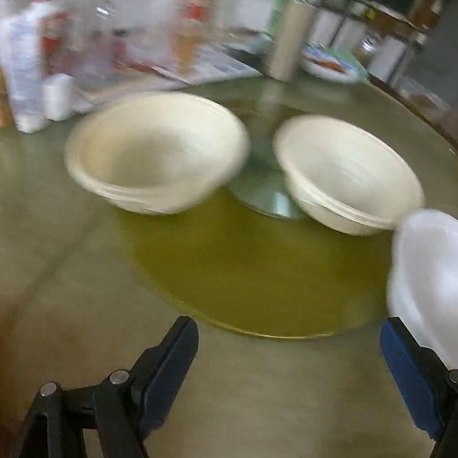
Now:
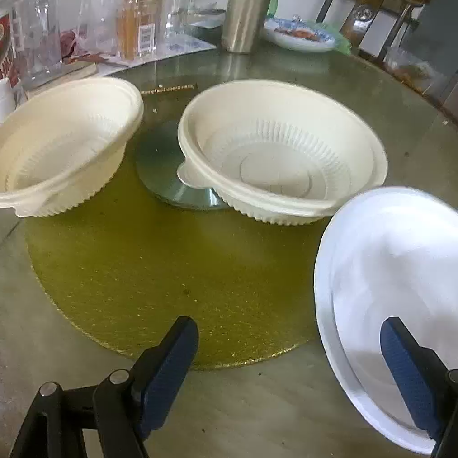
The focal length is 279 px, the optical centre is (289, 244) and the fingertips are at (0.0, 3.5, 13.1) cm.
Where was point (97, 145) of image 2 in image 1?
[197, 156]
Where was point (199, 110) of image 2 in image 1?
[289, 138]
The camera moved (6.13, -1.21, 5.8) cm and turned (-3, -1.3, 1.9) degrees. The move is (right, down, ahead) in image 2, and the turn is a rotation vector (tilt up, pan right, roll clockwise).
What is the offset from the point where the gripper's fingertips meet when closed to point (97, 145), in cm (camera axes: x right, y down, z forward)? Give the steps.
Match in image 1: (197, 156)
Lens distortion: too large to triangulate
Depth ≈ 18.4 cm
Right of the camera ≈ -16.2 cm
Down from the camera ≈ -8.4 cm
Offset = (right, down, depth) − fingertips = (-16.2, -8.4, 18.4) − (0.0, 3.5, 13.1) = (-16.2, -11.9, 5.3) cm
Between the fingers? no
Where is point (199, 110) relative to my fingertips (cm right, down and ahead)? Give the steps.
Match in image 1: (289, 138)
Lens distortion: too large to triangulate
Depth ≈ 17.1 cm
Right of the camera ≈ -6.2 cm
Down from the camera ≈ -9.3 cm
Offset = (right, down, depth) − fingertips = (-6.2, -9.3, 17.1) − (0.0, 3.5, 13.1) = (-6.2, -12.8, 4.0) cm
Between the fingers? no
